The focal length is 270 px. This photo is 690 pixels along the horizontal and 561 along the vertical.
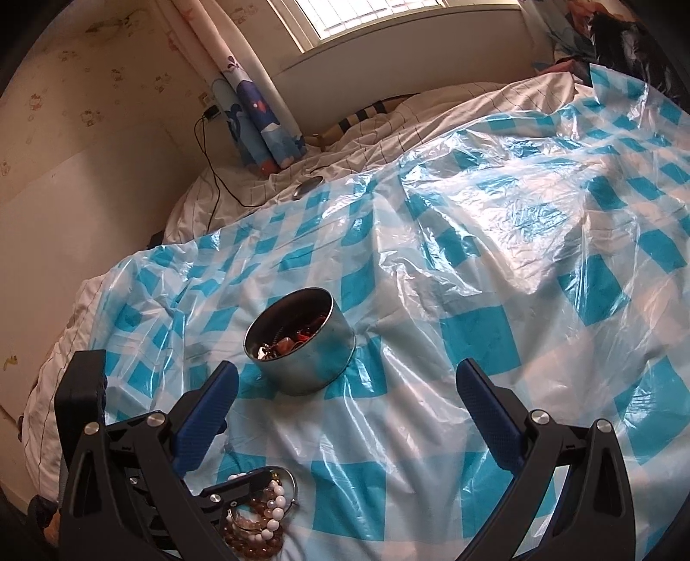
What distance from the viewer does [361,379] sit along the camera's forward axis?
20.5 centimetres

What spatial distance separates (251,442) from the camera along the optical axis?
201mm

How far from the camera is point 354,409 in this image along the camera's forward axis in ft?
0.598

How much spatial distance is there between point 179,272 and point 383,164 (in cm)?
57.7

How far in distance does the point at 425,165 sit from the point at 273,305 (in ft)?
1.131

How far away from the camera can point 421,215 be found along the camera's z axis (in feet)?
1.057

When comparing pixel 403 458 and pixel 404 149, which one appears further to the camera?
pixel 404 149

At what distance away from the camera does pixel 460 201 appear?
1.013 ft

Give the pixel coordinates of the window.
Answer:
(380, 17)

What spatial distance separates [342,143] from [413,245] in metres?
0.680

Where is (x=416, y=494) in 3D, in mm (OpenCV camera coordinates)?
(40, 117, 115)

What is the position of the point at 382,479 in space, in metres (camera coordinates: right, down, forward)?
(0.022, 0.118, 0.133)

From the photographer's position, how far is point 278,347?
25.4 centimetres

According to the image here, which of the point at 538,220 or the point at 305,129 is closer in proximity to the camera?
the point at 538,220

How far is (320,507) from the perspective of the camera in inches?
5.35

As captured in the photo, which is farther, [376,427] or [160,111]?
[160,111]

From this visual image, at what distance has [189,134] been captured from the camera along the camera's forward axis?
95.2 cm

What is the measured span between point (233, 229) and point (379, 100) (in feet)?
2.432
